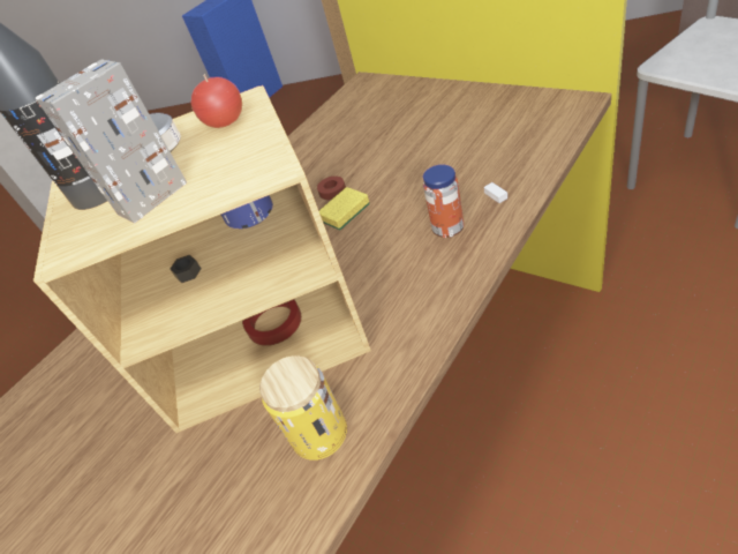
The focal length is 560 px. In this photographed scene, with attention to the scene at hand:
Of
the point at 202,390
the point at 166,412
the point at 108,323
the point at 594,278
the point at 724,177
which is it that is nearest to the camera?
the point at 108,323

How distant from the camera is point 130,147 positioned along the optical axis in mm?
666

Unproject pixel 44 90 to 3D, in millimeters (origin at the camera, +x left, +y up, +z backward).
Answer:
(379, 217, -656)

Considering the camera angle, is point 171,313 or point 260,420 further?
point 260,420

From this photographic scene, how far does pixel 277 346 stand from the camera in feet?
3.234

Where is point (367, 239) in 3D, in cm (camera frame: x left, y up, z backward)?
(0.4, 7.6, -114.3)

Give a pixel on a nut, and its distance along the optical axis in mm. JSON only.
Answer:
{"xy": [186, 268], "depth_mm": 875}

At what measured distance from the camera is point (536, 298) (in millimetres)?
1815

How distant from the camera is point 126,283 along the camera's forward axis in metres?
0.917

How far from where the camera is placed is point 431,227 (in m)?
1.098

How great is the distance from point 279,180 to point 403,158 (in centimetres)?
66.8

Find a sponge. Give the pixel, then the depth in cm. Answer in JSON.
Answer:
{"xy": [344, 208], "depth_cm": 118.9}

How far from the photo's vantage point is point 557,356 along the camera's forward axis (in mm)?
1649

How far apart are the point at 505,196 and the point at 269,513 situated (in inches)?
28.56

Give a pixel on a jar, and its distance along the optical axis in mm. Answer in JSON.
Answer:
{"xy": [443, 201], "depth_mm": 1021}

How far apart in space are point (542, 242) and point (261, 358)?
110.3 cm

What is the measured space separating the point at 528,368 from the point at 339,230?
0.790 m

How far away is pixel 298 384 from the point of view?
2.437 ft

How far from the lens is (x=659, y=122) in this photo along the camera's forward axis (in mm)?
2296

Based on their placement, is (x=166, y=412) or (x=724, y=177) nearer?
(x=166, y=412)
